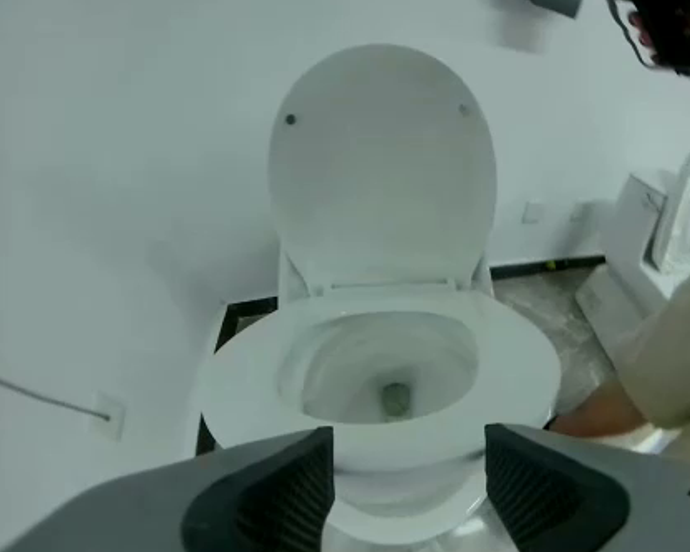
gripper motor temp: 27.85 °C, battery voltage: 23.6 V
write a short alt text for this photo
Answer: robot gripper facing an open white toilet
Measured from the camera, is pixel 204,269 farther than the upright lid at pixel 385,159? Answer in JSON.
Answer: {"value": true}
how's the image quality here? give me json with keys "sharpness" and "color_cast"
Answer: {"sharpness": "somewhat soft", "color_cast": "slightly green"}
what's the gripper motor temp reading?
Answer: 27.85 °C
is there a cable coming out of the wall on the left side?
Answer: yes, there is
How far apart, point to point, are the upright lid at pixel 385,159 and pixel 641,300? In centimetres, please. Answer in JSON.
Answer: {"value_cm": 91.4}
